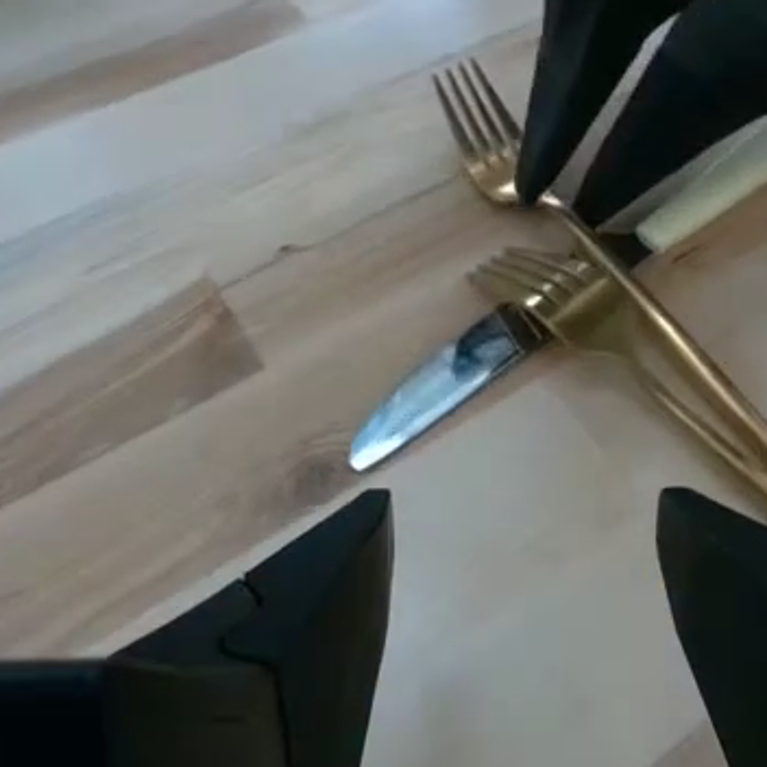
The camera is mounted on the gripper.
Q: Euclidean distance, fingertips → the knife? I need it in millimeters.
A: approx. 85 millimeters
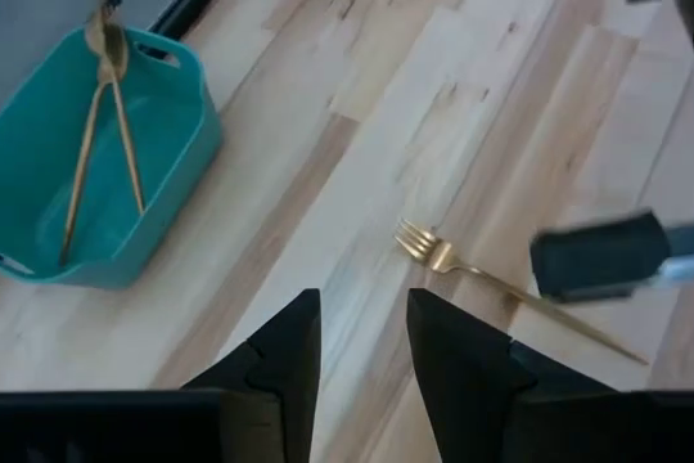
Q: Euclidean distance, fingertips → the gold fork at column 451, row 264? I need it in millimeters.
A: approx. 221 millimeters
